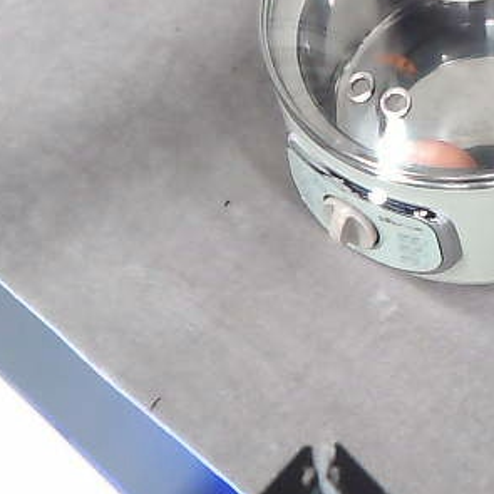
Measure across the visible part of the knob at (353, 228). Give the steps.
Actual span ≈ 3.4 cm
Edges: (325, 214), (377, 240)
Apparent span = sqrt((377 - 325)^2 + (240 - 214)^2) = 58 px
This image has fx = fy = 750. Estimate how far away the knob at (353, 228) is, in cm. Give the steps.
Distance = focal length * actual span / apparent span = 750 * 3.4 / 58 = 44.0 cm
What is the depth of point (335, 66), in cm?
50.0
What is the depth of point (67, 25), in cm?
66.9
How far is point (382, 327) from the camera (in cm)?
50.0
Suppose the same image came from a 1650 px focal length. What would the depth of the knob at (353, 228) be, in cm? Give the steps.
Distance = focal length * actual span / apparent span = 1650 * 3.4 / 58 = 96.7 cm
